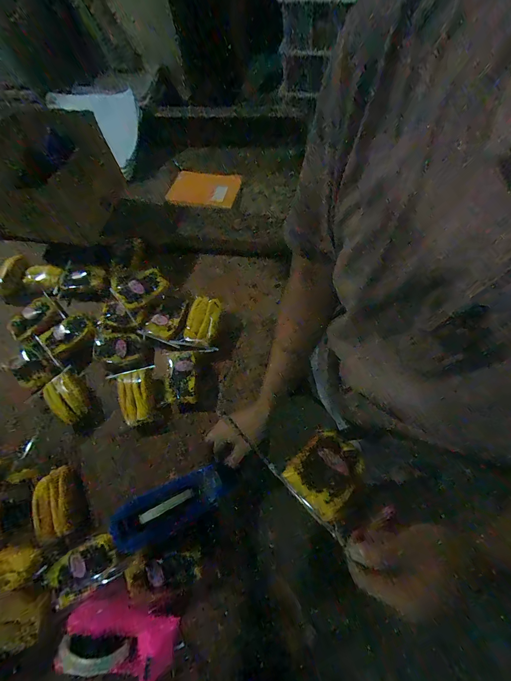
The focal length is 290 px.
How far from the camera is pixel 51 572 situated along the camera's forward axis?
468 millimetres

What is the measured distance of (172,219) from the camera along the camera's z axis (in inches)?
26.21

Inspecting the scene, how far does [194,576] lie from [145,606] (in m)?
0.077

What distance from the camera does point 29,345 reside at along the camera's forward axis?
65.4 cm

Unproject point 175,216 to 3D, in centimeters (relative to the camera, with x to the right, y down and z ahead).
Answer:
(-18.1, -28.0, 66.3)

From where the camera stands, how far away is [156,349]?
2.090 feet

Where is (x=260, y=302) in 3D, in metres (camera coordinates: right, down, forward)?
(0.012, -0.086, 0.669)

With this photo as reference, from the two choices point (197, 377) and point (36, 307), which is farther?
point (36, 307)

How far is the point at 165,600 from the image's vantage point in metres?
0.441

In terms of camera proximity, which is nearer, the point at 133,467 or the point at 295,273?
the point at 133,467

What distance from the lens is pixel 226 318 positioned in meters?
0.650

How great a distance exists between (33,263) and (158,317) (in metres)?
0.369

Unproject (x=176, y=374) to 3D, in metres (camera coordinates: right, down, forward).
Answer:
(-0.160, 0.069, 0.593)

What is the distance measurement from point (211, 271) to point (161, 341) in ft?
0.659

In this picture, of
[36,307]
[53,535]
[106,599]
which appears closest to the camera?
[106,599]

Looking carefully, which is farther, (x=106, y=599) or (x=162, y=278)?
(x=162, y=278)

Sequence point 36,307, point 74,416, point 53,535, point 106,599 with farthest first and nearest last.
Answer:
point 36,307 → point 74,416 → point 53,535 → point 106,599

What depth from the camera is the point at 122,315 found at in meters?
0.642

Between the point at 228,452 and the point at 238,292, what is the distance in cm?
34.9

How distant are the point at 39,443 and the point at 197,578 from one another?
0.377 meters

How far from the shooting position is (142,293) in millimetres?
625

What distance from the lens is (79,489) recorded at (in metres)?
0.529

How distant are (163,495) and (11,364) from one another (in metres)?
0.438
